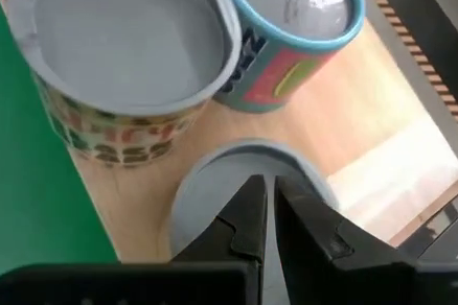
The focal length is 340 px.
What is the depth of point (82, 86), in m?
0.09
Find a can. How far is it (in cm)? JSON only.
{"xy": [122, 16], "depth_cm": 10.1}
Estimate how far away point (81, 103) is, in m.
0.09
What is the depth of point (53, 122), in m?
0.12
